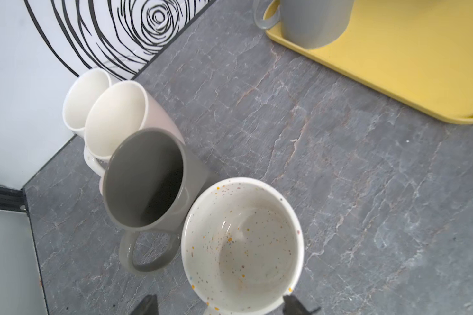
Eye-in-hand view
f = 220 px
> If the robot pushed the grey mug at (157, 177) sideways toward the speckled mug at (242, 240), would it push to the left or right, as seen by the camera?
right
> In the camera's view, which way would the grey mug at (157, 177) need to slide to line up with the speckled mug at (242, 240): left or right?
right
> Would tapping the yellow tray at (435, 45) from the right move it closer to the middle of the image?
yes
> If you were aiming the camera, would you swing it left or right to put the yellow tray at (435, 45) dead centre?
right
